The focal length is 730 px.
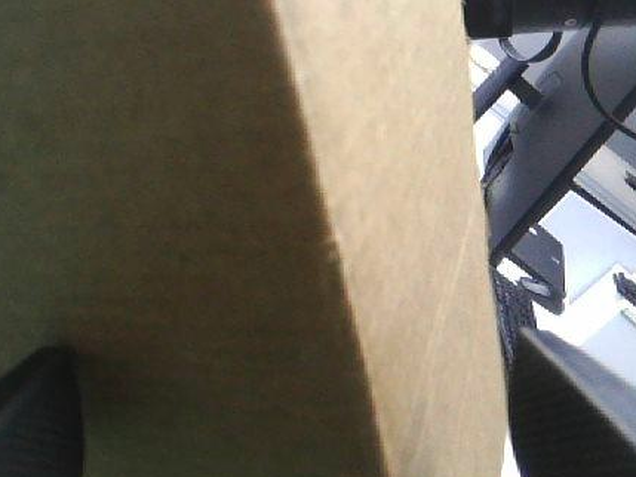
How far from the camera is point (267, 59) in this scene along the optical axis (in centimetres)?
8.2

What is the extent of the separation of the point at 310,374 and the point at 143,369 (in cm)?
2.8

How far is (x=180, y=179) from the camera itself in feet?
0.31

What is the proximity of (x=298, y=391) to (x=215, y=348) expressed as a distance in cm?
1.3

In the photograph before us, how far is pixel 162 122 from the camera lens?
0.296ft

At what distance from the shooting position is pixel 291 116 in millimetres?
84

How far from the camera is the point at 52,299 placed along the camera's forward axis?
0.11 m

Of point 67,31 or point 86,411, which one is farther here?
point 86,411

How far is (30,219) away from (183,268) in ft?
0.08

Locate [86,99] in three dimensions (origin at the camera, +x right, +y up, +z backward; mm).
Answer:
(-30, 18, -92)

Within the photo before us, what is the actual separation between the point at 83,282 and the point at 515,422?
0.07 metres

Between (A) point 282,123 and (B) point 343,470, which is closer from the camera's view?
(A) point 282,123

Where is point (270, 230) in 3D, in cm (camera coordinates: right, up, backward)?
(-0.6, 0.1, -9.3)

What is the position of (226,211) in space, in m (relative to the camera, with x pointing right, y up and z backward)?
(-0.012, 0.004, -0.094)

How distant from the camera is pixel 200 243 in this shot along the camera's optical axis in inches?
3.84

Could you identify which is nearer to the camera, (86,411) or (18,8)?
(18,8)

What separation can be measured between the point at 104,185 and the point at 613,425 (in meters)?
0.07

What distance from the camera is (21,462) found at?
9.6 cm

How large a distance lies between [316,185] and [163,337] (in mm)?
36

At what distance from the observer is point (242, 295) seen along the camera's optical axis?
100 mm

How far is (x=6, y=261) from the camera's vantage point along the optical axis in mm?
111
